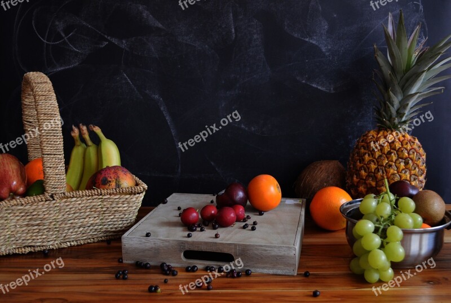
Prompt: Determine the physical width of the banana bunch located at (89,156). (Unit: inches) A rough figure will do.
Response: About 4 in across.

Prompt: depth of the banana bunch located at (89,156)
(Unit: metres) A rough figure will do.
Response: The camera is 1.30 m from the banana bunch located at (89,156).

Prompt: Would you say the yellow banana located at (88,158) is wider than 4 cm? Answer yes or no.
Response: no

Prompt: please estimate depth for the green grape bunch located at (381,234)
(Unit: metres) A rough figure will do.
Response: I'd estimate 1.01 m.

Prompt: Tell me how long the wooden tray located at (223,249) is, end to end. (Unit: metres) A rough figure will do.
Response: Looks like 0.31 m.

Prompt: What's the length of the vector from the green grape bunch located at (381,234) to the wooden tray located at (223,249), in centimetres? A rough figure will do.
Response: It's about 26 cm.

